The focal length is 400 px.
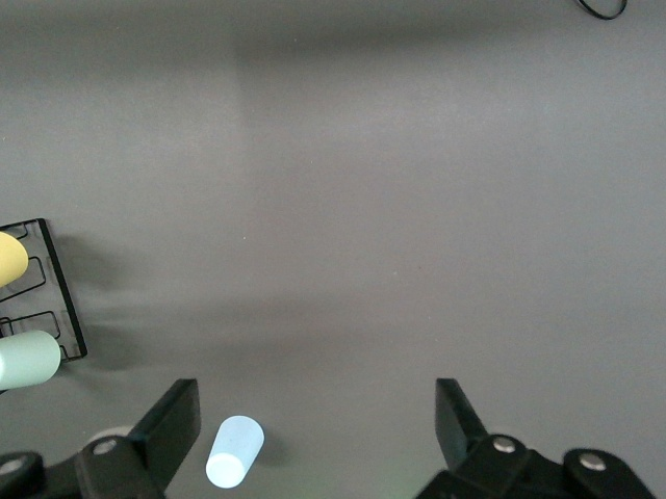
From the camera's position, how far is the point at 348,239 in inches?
23.37

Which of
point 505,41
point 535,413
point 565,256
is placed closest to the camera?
point 505,41

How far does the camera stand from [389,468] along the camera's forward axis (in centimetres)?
66.2

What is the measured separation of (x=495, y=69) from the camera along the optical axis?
542 mm

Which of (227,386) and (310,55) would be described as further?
(227,386)

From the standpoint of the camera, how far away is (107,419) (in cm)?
66.6

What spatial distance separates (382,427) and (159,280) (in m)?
0.423

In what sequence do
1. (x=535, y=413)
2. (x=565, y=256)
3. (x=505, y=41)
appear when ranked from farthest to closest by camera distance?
(x=535, y=413), (x=565, y=256), (x=505, y=41)

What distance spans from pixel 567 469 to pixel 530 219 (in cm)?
53.8

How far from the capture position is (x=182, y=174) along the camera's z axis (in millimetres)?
586

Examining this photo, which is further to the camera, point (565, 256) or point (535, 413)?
point (535, 413)

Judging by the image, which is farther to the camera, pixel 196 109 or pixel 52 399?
pixel 52 399

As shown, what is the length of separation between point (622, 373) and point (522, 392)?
6.03 inches

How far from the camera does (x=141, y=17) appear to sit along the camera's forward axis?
1.800 ft

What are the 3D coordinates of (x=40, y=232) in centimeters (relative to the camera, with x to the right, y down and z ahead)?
(-45.3, -2.9, 61.1)

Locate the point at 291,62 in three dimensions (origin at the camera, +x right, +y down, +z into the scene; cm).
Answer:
(-6.0, -25.9, 55.1)

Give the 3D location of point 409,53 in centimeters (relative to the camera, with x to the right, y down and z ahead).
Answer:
(10.0, -26.8, 54.3)

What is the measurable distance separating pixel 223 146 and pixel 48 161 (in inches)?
10.45

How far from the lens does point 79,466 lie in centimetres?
9.8

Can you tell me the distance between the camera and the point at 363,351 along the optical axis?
62.6cm

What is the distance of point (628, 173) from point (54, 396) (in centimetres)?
95.1

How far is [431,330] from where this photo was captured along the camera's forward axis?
0.614 metres

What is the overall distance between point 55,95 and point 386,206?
0.502 m
